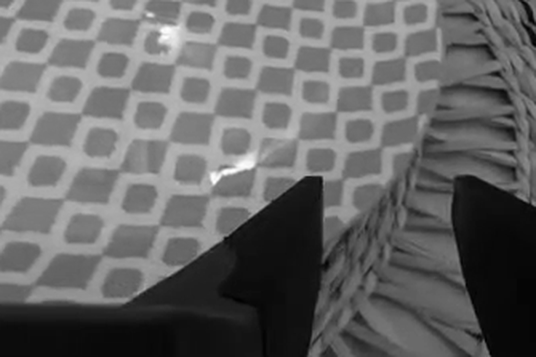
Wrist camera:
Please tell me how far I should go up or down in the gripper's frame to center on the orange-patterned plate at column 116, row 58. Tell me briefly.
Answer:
Move 1.2 cm up.
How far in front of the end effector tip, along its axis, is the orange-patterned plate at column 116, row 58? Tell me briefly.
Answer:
Estimated 7.5 cm.
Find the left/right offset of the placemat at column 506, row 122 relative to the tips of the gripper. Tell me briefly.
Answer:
About 5.3 cm to the right.
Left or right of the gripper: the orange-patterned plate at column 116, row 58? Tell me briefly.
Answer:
Pretty sure it's left.
